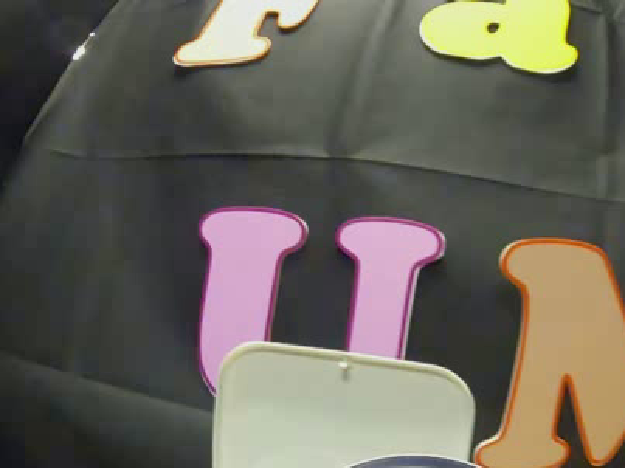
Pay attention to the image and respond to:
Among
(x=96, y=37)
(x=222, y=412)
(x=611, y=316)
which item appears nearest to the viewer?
(x=222, y=412)

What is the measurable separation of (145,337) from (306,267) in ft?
0.758

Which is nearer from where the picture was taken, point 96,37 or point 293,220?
point 293,220

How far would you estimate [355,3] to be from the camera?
704 millimetres

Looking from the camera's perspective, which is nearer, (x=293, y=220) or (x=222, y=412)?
(x=222, y=412)

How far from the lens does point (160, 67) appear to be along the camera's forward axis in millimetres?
748

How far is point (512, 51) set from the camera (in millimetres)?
602

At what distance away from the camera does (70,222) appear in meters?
0.672

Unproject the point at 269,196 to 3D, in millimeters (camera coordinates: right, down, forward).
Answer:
(-54, -54, 603)

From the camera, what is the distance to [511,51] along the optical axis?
1.978 feet

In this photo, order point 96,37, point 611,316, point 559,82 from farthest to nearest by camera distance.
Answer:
point 96,37, point 559,82, point 611,316

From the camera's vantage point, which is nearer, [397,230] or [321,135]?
[397,230]

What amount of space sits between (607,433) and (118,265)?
2.119 ft

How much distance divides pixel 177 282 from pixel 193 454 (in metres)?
0.239

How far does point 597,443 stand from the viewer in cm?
41.6

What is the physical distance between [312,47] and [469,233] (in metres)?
0.398

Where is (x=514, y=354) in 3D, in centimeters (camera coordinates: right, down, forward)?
(21.0, 14.1, 46.7)

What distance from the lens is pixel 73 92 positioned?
2.557ft

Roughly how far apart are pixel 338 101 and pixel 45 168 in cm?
48.6

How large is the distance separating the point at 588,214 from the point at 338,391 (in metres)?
0.382

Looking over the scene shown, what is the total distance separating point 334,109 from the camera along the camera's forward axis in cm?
62.8

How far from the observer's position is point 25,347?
620mm

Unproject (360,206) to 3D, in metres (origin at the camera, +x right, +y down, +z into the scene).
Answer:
(0.054, -0.036, 0.567)
